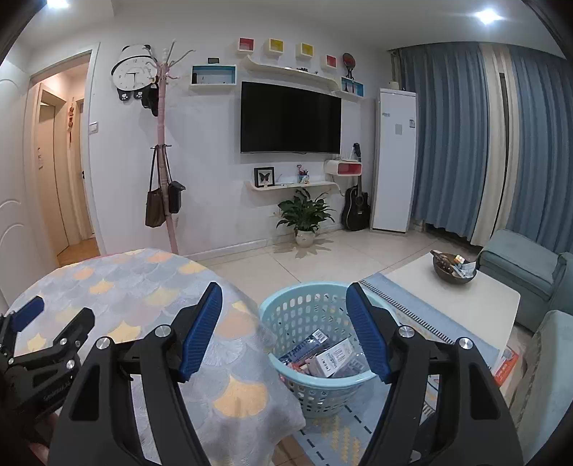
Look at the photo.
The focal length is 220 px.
Input: Please compute the straight-line distance between the surface at (384, 159) and the surface at (312, 232). Roughly is fine.
Output: 4ft
Input: Give me the depth of the surface at (447, 245). Roughly is fine.
Output: 7ft
Input: Which one is closer up, the surface at (265, 394) or the surface at (312, 232)?
Output: The surface at (265, 394)
Input: What depth does the camera see the surface at (222, 208) at? Roughly is fine.
Output: 6ft
Input: How long would a straight line from the surface at (222, 208) to the surface at (393, 86) be? Roughly is fine.
Output: 8ft
Input: how far is it the surface at (447, 245) to the surface at (354, 131)
Roughly is fine.
Output: 6ft
Input: Work out how far the surface at (393, 86) is from the camera's viewpoint. Roughly is fine.
Output: 6ft
Input: Could you estimate how far the surface at (384, 159) is from the camera? Roughly is fine.
Output: 7ft
